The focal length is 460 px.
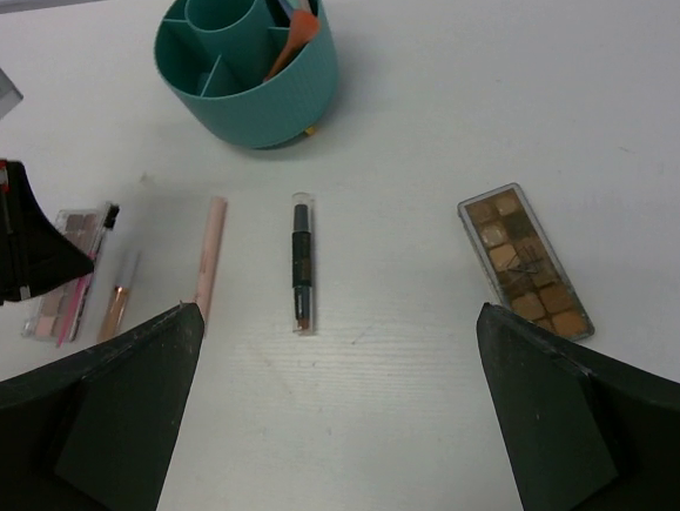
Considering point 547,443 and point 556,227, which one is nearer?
point 547,443

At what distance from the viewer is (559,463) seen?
0.306ft

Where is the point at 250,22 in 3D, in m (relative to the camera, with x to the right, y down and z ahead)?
(-0.069, -0.179, 0.350)

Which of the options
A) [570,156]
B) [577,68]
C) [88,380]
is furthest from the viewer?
[577,68]

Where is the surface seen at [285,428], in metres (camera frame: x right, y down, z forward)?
(-0.041, 0.132, 0.355)

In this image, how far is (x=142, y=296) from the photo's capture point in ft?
1.38

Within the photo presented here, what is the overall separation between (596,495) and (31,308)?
50.2 centimetres

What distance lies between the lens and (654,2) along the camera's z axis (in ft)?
1.33

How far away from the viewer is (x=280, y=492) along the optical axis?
341 millimetres

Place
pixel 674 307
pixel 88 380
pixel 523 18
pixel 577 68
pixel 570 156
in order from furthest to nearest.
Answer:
1. pixel 523 18
2. pixel 577 68
3. pixel 570 156
4. pixel 674 307
5. pixel 88 380

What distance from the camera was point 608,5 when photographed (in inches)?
16.30

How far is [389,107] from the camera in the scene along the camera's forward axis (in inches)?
16.89

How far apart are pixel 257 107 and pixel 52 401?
0.33 metres

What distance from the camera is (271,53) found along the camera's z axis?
383mm

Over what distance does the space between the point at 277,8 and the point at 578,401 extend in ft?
1.39

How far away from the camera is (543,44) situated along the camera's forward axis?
41.6 cm

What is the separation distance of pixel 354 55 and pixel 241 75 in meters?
0.13

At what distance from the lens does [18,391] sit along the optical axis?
0.254 ft

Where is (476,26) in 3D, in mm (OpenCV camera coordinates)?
(131, -220, 438)

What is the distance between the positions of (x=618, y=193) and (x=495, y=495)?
0.24 metres

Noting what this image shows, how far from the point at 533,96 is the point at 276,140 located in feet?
0.75

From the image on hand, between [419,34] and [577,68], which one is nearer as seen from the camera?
[577,68]

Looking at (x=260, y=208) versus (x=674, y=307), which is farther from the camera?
(x=260, y=208)
